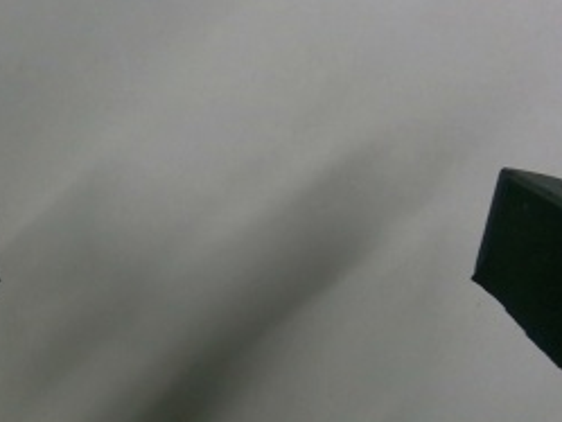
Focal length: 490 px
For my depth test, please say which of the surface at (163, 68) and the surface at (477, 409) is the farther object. the surface at (477, 409)
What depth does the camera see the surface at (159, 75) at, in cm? 11.2 cm
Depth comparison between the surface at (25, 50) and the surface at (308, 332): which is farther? the surface at (308, 332)
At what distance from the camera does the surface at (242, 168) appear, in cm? 12.0 cm
